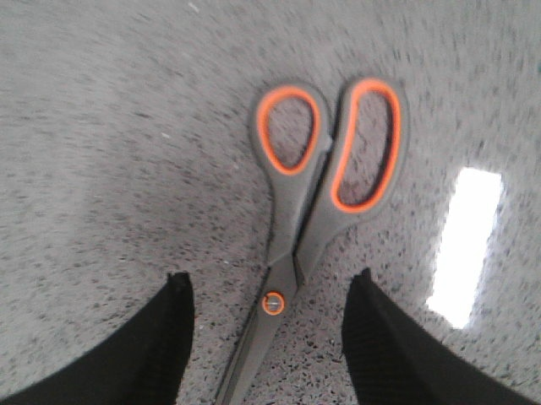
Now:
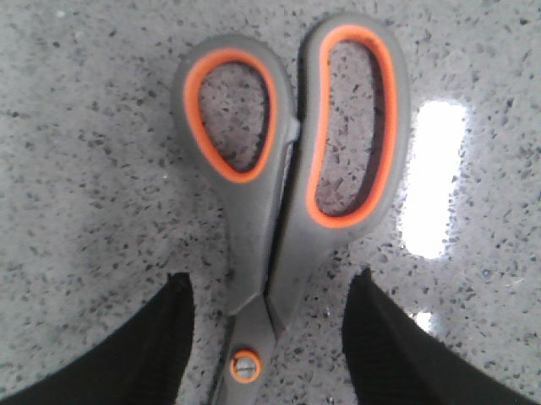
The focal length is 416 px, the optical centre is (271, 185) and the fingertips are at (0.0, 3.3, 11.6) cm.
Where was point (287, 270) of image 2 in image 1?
[311, 238]
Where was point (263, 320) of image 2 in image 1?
[290, 272]
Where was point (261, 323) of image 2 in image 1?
[288, 274]
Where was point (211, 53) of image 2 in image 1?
[279, 89]
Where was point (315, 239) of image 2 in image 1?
[334, 218]
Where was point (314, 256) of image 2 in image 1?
[331, 230]
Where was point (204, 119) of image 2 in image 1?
[268, 132]
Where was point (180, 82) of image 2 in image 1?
[257, 105]
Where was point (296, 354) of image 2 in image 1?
[310, 304]
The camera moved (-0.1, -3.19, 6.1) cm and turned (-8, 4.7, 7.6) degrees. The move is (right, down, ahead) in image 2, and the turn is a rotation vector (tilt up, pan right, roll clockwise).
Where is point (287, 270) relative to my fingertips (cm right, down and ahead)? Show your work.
Match in image 1: (311, 238)
Lens distortion: small
With the camera's turn undone = (311, 238) rotated by (8, -4.7, -7.6) degrees = (279, 176)
Disparity in y = 176 - 270 = -94 px
Pixels from centre = 176 - 185 = -9 px
Depth = (focal length * move down - pixels from centre * move ahead) / disparity = (416 * (-3.19) - (-9) * 6.1) / (-94) = (-1327.04 - (-54.9)) / (-94) = -1272.14 / (-94) = 13.5 cm
Right of the camera = (x - centre x) * depth / focal length = (287 - 271) * 13.5 / 416 = 0.5 cm
Down from the camera = (y - centre y) * depth / focal length = (270 - 185) * 13.5 / 416 = 2.8 cm
From the fingertips = (right, down, depth) - fingertips = (0.5, 2.8, 13.5) - (0.0, 3.3, 11.6) = (0.5, -0.5, 1.9) cm
Would closing now pinch that exact spot? no
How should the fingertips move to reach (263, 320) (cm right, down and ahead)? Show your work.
Match in image 1: (290, 272)
Lens distortion: small
With the camera's turn undone = (290, 272) rotated by (8, -4.7, -7.6) degrees = (263, 212)
Disparity in y = 212 - 320 = -108 px
Pixels from centre = 212 - 185 = 27 px
Depth = (focal length * move down - pixels from centre * move ahead) / disparity = (416 * (-3.19) - 27 * 6.1) / (-108) = (-1327.04 - 164.7) / (-108) = -1491.74 / (-108) = 13.8 cm
Right of the camera = (x - centre x) * depth / focal length = (263 - 271) * 13.8 / 416 = -0.3 cm
Down from the camera = (y - centre y) * depth / focal length = (320 - 185) * 13.8 / 416 = 4.5 cm
From the fingertips = (right, down, depth) - fingertips = (-0.3, 4.5, 13.8) - (0.0, 3.3, 11.6) = (-0.3, 1.2, 2.2) cm
Would closing now pinch that exact spot? no
